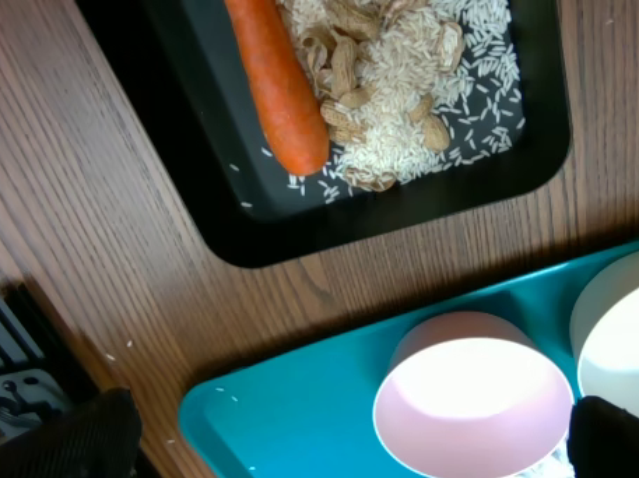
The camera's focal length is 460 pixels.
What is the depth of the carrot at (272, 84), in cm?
22.1
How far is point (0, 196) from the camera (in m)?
0.278
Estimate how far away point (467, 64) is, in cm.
22.5
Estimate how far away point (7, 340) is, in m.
0.305
